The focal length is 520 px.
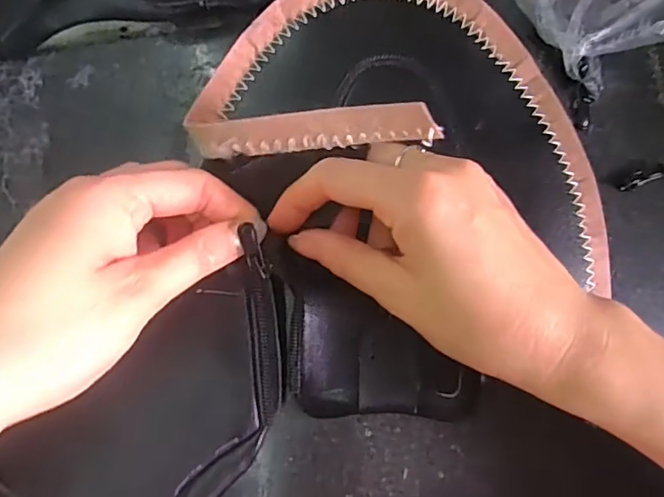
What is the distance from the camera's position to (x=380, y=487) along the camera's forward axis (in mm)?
262

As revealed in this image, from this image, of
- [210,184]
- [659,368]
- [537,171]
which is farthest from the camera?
[537,171]

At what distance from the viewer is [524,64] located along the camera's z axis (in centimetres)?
26.6

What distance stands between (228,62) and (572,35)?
0.175 metres

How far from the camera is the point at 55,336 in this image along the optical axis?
0.604ft

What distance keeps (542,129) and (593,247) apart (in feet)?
0.225

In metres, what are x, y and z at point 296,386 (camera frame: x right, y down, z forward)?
(-0.015, 0.065, 0.254)

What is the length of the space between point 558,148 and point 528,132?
0.061ft

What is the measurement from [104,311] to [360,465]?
0.471ft

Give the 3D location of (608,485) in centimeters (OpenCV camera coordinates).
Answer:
(15.3, 13.1, 27.4)

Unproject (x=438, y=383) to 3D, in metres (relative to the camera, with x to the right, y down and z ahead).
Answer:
(0.054, 0.066, 0.254)

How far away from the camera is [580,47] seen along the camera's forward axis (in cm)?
25.1

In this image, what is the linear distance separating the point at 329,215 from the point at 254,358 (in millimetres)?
74

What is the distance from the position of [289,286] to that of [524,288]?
0.110m

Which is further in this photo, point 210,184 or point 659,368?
point 210,184

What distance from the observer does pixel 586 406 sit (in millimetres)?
182

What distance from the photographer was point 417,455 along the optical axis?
10.36 inches

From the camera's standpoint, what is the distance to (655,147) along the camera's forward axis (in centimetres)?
27.4

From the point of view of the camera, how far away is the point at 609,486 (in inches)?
10.78

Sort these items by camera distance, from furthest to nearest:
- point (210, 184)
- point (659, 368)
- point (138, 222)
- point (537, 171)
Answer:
point (537, 171) → point (210, 184) → point (138, 222) → point (659, 368)

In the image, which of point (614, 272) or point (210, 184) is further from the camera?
point (614, 272)

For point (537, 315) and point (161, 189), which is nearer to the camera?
point (537, 315)

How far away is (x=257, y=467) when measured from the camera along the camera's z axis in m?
0.264
